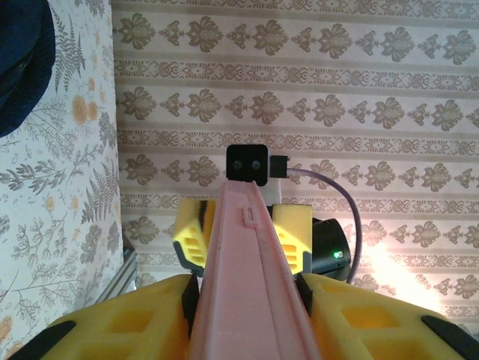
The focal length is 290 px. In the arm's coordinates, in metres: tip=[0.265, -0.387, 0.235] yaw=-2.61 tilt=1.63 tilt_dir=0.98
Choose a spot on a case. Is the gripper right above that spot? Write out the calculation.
Case: pixel (243, 285)
Where the gripper would land: left of the picture
Error right in the picture: about 0.015 m
Error up in the picture: about -0.006 m
Picture right, in the arm's axes = (cos(yaw), sin(yaw)) = (cos(-2.61), sin(-2.61)) = (-0.862, -0.507)
Picture up, in the arm's axes = (-sin(yaw), cos(yaw)) = (0.507, -0.862)
Move = error right * picture right + error up * picture up = 0.015 * (-0.862, -0.507) + (-0.006) * (0.507, -0.862) = (-0.016, -0.002) m
Target = tip + move = (0.265, -0.387) + (-0.016, -0.002) = (0.249, -0.389) m
Distance to move = sqrt((-0.016)^2 + (-0.002)^2) = 0.016 m
Lined up (within 0.02 m)? 0.016 < 0.02, so yes
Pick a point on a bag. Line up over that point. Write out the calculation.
Bag: pixel (22, 60)
Where the gripper would land: left of the picture
Error right in the picture: about -0.116 m (as if seen from straight overhead; perspective puts the point's pixel right of the landing spot)
Error up in the picture: about -0.120 m
Picture right, in the arm's axes = (cos(yaw), sin(yaw)) = (cos(-2.61), sin(-2.61)) = (-0.862, -0.507)
Picture up, in the arm's axes = (-sin(yaw), cos(yaw)) = (0.507, -0.862)
Move = error right * picture right + error up * picture up = -0.116 * (-0.862, -0.507) + (-0.120) * (0.507, -0.862) = (0.039, 0.162) m
Target = tip + move = (0.265, -0.387) + (0.039, 0.162) = (0.304, -0.225) m
Distance to move = sqrt(0.039^2 + 0.162^2) = 0.167 m
Lined up before the move (within 0.02 m)? 0.167 >= 0.02, so no
